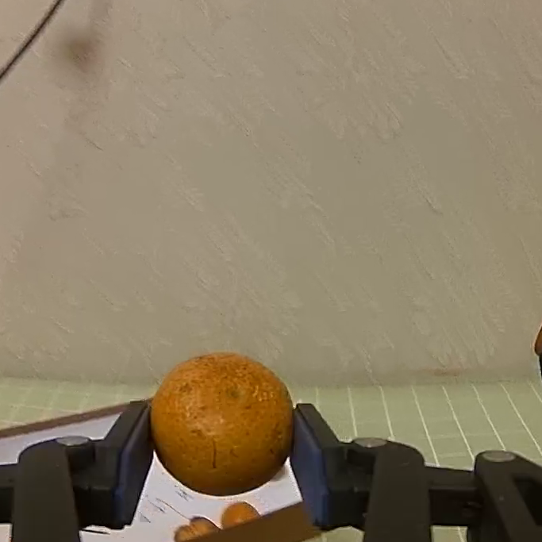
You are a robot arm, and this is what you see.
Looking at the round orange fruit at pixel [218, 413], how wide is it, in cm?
To grasp the round orange fruit at pixel [218, 413], the gripper must open about 3.4 cm.

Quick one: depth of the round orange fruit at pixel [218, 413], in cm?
Measured from the camera, the round orange fruit at pixel [218, 413] is 13.8 cm away.

